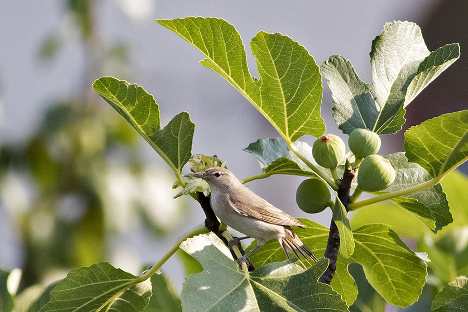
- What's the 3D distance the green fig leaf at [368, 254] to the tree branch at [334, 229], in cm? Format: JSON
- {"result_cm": 9.4}
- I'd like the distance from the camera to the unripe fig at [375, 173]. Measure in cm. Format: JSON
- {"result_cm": 64.8}
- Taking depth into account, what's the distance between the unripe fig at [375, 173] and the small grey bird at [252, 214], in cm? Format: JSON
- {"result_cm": 12.9}
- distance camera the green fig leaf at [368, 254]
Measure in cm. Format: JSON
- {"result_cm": 72.5}
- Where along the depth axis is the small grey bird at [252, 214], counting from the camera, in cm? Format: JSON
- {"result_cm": 71.0}
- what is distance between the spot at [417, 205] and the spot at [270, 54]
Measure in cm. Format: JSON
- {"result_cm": 19.5}
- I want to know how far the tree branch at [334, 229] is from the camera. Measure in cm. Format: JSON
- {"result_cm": 64.8}
